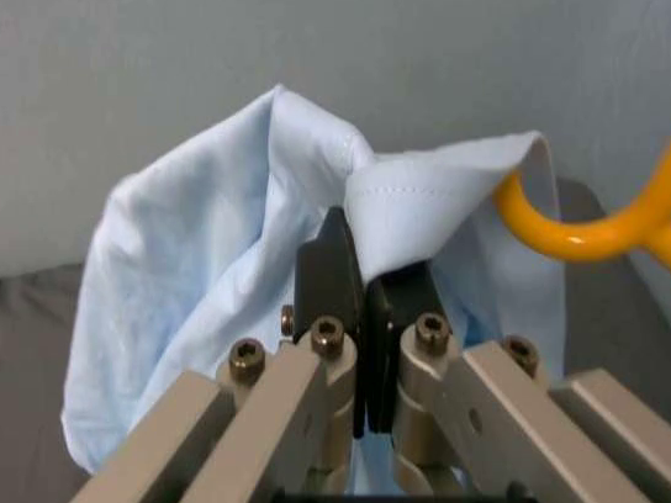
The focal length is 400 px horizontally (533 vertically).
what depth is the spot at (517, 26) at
about 19 inches
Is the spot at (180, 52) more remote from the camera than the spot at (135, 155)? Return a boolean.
false
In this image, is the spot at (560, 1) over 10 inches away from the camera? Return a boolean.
true
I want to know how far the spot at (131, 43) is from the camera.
about 17 inches
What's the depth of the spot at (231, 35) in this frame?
about 18 inches
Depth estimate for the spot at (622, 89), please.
about 20 inches
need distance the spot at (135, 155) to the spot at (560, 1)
about 22 inches
